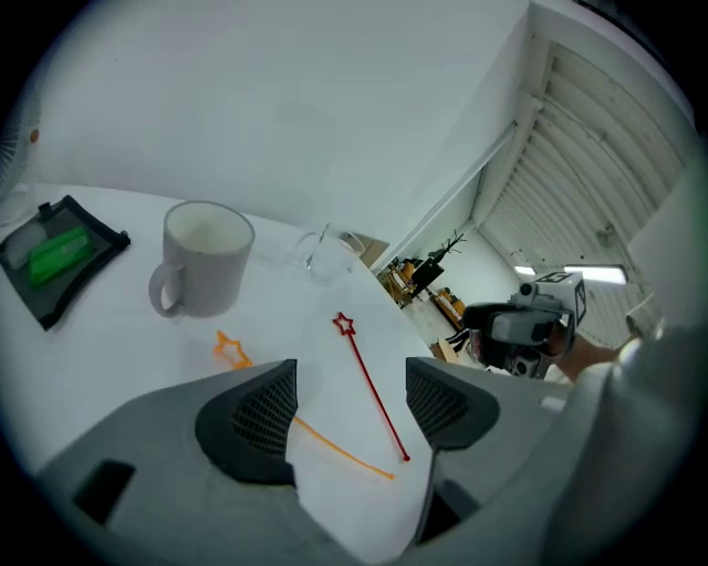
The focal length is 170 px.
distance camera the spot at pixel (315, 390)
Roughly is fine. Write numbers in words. seventeen centimetres
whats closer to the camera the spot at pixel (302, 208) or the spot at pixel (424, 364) the spot at pixel (424, 364)
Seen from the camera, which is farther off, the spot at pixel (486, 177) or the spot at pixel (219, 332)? the spot at pixel (486, 177)
